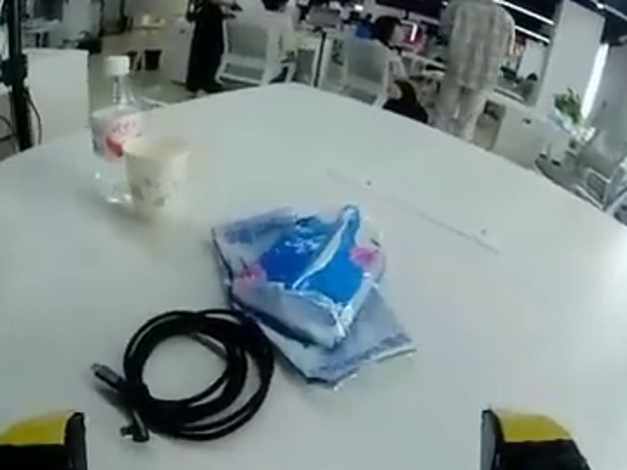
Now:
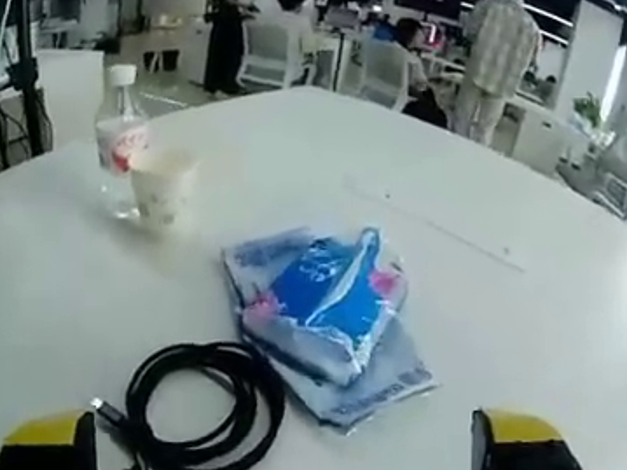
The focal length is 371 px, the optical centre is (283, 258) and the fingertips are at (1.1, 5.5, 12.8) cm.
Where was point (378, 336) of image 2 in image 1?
[359, 304]
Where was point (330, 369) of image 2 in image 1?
[316, 332]
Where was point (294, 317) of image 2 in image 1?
[281, 281]
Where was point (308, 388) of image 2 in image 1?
[296, 350]
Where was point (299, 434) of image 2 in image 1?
[288, 391]
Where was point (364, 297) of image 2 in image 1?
[346, 269]
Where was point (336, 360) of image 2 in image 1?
[321, 324]
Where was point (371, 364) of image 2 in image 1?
[353, 328]
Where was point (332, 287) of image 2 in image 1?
[315, 257]
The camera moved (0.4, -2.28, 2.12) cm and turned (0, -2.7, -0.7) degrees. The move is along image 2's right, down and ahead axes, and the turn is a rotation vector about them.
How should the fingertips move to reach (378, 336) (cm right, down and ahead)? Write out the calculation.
In image 1: (359, 304)
Lens distortion: too large to triangulate
Depth ≈ 29.1 cm
Right of the camera ≈ 7.7 cm
Down from the camera ≈ 6.3 cm
Offset = (right, down, depth) - fingertips = (7.7, 6.3, 29.1) - (1.1, 5.5, 12.8) = (6.6, 0.8, 16.3) cm
Would closing now pinch that exact spot? no
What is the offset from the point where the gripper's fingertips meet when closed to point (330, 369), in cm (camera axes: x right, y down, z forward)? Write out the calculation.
In image 1: (316, 332)
Lens distortion: too large to triangulate
Depth ≈ 26.2 cm
Right of the camera ≈ 3.5 cm
Down from the camera ≈ 8.1 cm
Offset = (right, down, depth) - fingertips = (3.5, 8.1, 26.2) - (1.1, 5.5, 12.8) = (2.4, 2.6, 13.4) cm
Would closing now pinch that exact spot? no
